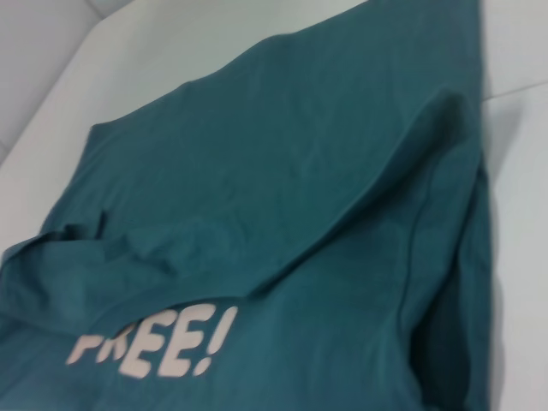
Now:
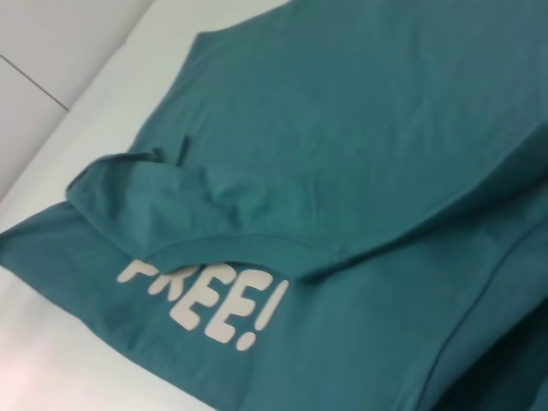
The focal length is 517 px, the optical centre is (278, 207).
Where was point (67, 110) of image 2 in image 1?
out of view
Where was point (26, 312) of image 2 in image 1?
out of view
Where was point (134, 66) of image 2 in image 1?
out of view
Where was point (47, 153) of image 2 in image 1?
out of view
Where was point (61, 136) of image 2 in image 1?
out of view
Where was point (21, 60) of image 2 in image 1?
out of view
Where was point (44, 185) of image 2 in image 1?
out of view
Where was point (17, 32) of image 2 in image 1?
out of view
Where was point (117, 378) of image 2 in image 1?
out of view
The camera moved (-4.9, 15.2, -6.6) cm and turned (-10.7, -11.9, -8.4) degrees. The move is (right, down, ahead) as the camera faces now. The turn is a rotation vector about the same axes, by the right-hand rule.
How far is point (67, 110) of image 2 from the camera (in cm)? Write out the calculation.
Same point in image 1: out of view, so can't triangulate
Depth by eye ≈ 95.3 cm
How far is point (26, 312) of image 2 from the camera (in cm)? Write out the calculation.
Same point in image 1: out of view, so can't triangulate
Depth by eye ≈ 55.7 cm
